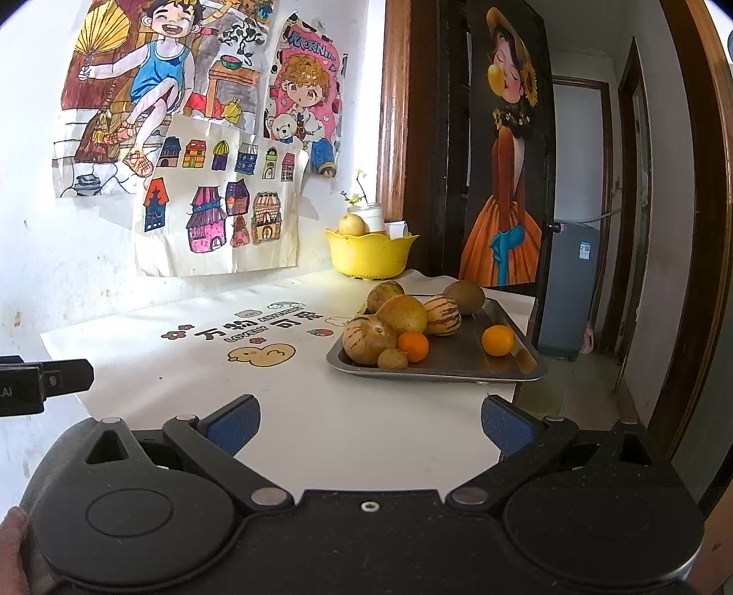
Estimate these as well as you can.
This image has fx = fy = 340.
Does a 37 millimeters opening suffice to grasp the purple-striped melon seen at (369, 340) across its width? no
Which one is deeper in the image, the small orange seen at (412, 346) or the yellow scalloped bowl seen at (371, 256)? the yellow scalloped bowl
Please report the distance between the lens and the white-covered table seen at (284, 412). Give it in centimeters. 23.6 centimeters
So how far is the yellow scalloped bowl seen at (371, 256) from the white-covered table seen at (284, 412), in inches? 19.4 inches
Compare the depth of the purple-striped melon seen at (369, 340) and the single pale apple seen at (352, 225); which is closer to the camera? the purple-striped melon
